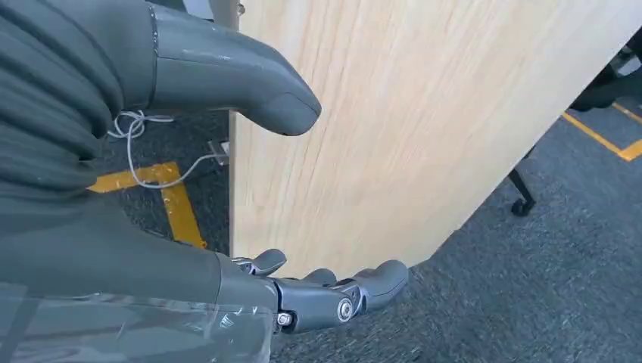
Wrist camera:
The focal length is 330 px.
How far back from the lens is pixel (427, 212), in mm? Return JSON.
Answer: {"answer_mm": 613}
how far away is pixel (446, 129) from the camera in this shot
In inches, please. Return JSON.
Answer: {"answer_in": 16.3}
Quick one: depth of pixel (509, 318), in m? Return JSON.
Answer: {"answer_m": 0.865}
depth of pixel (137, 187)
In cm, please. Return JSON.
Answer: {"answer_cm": 88.7}
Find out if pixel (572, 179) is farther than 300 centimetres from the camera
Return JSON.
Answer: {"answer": false}
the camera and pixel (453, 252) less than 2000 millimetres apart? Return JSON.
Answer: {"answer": true}
